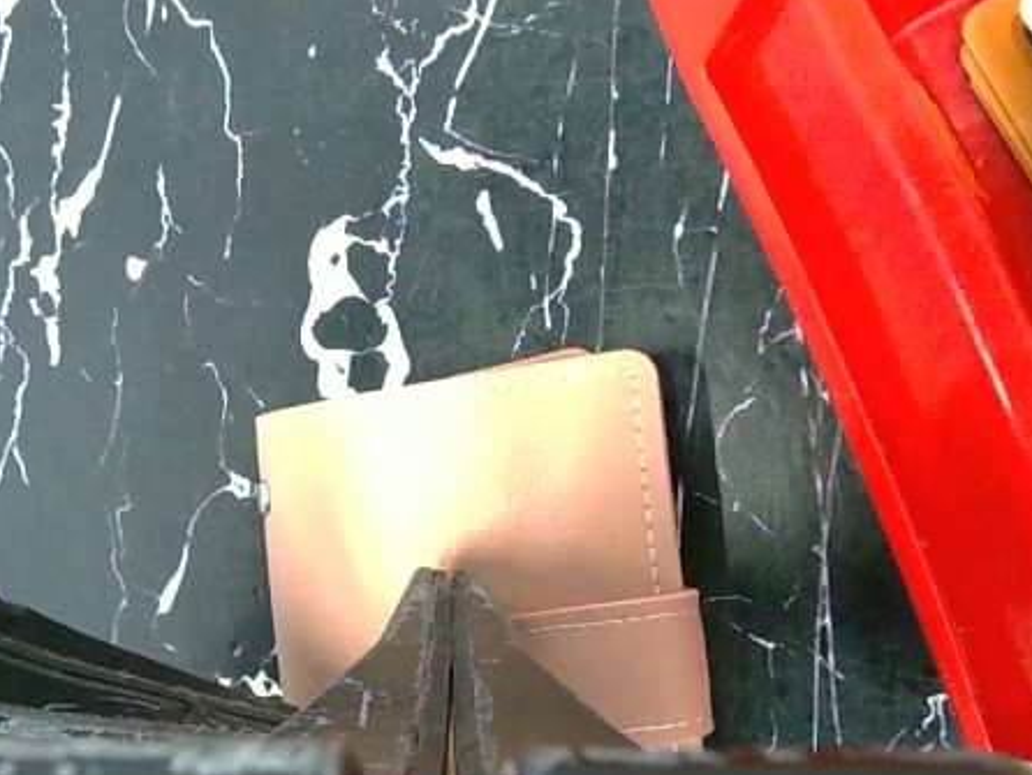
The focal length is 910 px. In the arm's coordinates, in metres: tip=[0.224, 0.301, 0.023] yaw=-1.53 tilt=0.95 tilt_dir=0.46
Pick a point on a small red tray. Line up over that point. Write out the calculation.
Small red tray: at (1019, 440)
Spot straight below the gripper: (506, 587)
Gap right in the image ~ 0.079 m
Gap up in the image ~ 0.026 m
Image right, in the arm's axes = (cos(yaw), sin(yaw)) = (cos(-1.53), sin(-1.53)) = (0.041, -0.999)
Image up, in the arm's axes = (-sin(yaw), cos(yaw)) = (0.999, 0.041)
Move = gap right * image right + gap up * image up = 0.079 * (0.041, -0.999) + 0.026 * (0.999, 0.041) = (0.029, -0.078) m
Goal = tip + move = (0.224, 0.301) + (0.029, -0.078) = (0.253, 0.223) m
Length of the move = sqrt(0.029**2 + (-0.078)**2) = 0.083 m
Already lined up (within 0.02 m)? 0.083 >= 0.02, so no
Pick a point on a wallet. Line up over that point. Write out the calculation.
Wallet: at (519, 475)
Spot straight below the gripper: (506, 587)
Gap right in the image ~ 0.009 m
Gap up in the image ~ 0.022 m
Image right, in the arm's axes = (cos(yaw), sin(yaw)) = (cos(-1.53), sin(-1.53)) = (0.041, -0.999)
Image up, in the arm's axes = (-sin(yaw), cos(yaw)) = (0.999, 0.041)
Move = gap right * image right + gap up * image up = 0.009 * (0.041, -0.999) + 0.022 * (0.999, 0.041) = (0.022, -0.008) m
Goal = tip + move = (0.224, 0.301) + (0.022, -0.008) = (0.246, 0.293) m
Length of the move = sqrt(0.022**2 + (-0.008)**2) = 0.023 m
Already lined up (within 0.02 m)? 0.023 >= 0.02, so no
